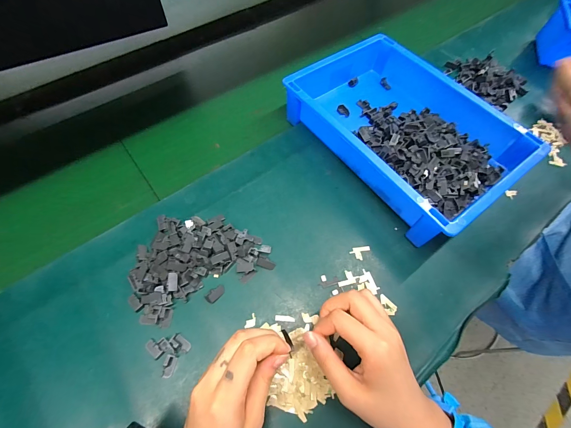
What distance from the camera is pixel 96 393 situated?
27.9cm

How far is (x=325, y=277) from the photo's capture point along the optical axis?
0.340 m

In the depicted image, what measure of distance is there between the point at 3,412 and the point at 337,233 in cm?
39.0

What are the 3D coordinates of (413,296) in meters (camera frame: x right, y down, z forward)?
(0.155, 0.100, 0.340)

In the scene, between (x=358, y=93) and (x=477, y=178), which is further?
(x=358, y=93)

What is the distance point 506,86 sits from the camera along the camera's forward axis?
1.617 ft

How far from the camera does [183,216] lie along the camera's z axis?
0.360 m

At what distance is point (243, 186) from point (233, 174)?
25 millimetres

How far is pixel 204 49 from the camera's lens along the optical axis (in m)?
0.551

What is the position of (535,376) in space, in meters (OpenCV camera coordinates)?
(0.829, 0.539, 0.930)

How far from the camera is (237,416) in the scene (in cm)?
20.6

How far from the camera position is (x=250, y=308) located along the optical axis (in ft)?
1.054

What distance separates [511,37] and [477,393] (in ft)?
3.331

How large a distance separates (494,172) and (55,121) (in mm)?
679

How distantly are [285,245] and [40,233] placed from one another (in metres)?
0.318

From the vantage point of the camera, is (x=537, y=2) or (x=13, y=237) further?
(x=537, y=2)

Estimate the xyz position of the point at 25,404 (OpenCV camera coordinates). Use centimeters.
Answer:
(-25.3, 18.6, 27.2)

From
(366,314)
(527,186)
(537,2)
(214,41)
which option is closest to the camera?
(366,314)

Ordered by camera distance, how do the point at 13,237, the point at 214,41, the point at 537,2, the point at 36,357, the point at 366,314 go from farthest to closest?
the point at 537,2
the point at 214,41
the point at 13,237
the point at 36,357
the point at 366,314

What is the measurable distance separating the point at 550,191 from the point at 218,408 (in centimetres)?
52.6

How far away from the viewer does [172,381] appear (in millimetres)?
285

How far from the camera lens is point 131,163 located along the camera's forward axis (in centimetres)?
41.2
